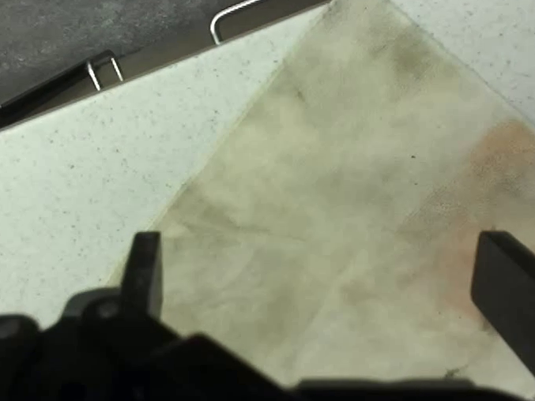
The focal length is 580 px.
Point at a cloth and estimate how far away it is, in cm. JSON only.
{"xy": [381, 160], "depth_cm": 36.3}
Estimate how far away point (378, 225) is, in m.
0.377
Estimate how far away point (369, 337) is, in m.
0.404
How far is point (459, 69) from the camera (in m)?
0.341
